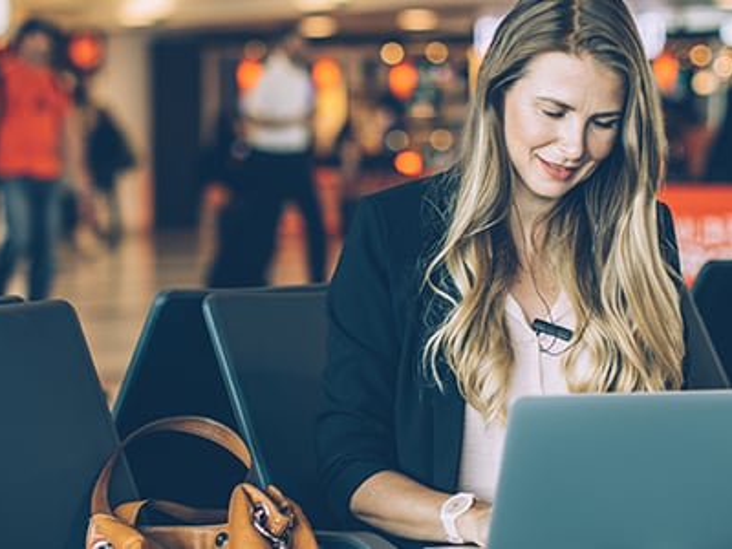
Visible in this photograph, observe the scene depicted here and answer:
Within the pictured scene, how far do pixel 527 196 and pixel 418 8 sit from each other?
1872 cm

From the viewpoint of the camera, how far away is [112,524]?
8.11 ft

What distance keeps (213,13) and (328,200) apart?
2658 millimetres

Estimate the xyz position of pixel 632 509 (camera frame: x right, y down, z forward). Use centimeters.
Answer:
(28, 25, 215)

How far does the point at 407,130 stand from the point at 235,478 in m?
22.0

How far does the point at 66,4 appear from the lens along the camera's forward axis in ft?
75.3

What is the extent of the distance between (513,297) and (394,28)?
2222 centimetres

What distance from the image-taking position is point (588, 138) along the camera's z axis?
103 inches

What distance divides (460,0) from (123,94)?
702 centimetres

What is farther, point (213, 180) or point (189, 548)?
point (213, 180)

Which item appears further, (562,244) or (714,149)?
(714,149)

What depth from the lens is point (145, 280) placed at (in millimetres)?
15092

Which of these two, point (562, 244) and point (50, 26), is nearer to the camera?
point (562, 244)

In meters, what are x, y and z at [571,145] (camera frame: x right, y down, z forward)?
(0.26, -0.16, 2.59)

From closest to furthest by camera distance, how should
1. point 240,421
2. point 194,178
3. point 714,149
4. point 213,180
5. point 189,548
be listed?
point 189,548 → point 240,421 → point 714,149 → point 213,180 → point 194,178

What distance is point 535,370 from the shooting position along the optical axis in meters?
2.72

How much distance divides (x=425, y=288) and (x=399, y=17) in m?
21.0

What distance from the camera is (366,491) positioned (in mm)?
2639

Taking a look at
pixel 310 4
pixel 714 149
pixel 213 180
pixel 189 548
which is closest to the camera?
pixel 189 548

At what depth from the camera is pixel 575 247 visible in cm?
276

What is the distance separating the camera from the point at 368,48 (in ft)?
84.4

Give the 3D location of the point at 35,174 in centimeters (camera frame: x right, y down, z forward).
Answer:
(-152, -46, 942)

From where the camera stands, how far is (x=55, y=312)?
2979 millimetres
